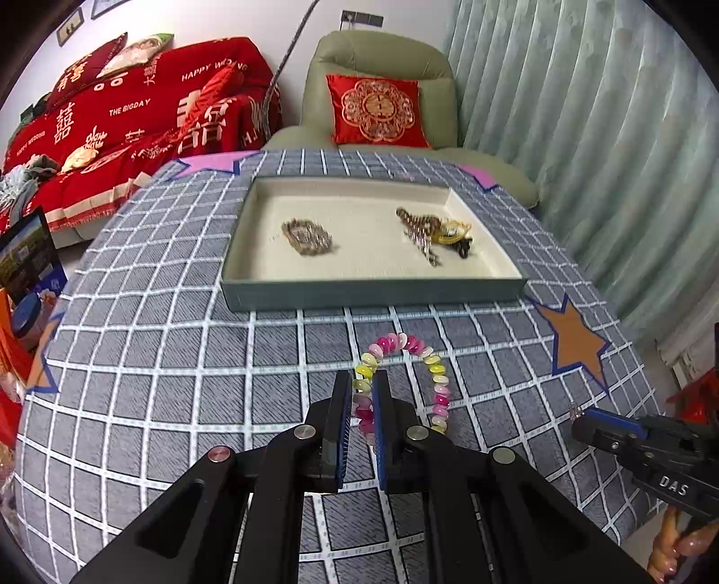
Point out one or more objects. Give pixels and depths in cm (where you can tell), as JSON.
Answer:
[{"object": "grey tray", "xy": [373, 294], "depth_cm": 22.6}, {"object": "red-covered sofa", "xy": [135, 130]}, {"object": "red cushion", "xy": [378, 110], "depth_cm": 91.3}, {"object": "sparkly brooch", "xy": [308, 237], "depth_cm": 27.8}]

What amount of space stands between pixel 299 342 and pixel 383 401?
0.122 metres

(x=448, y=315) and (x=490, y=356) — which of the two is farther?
(x=448, y=315)

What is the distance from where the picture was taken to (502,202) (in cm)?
48.7

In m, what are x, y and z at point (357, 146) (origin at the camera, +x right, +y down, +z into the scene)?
(-0.019, -0.617, 0.933)

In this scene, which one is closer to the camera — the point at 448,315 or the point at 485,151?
the point at 448,315

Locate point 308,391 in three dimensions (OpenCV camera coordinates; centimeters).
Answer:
(-3.7, 5.7, 18.1)

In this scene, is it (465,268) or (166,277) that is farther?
(465,268)

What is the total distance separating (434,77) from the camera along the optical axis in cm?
100.9

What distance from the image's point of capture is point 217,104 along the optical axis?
647 mm

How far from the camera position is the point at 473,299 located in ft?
0.845

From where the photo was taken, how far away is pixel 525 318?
0.862 feet

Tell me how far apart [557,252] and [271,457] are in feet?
1.665

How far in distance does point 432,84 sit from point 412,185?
3.807ft

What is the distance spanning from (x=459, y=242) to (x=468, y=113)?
52.85 inches

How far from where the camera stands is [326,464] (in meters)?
0.069

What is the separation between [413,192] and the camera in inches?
15.04

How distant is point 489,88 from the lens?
0.934 meters
